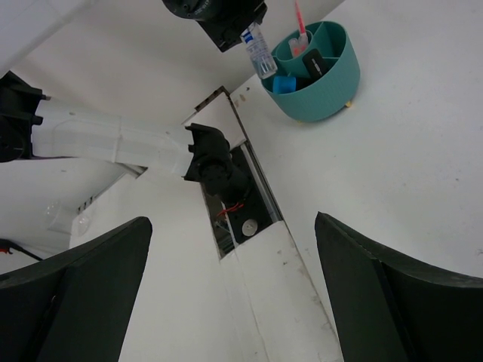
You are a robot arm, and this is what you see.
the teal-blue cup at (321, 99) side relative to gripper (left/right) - Right
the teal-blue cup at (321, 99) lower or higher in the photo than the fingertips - Higher
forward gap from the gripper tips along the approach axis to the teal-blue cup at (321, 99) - 30.4 cm
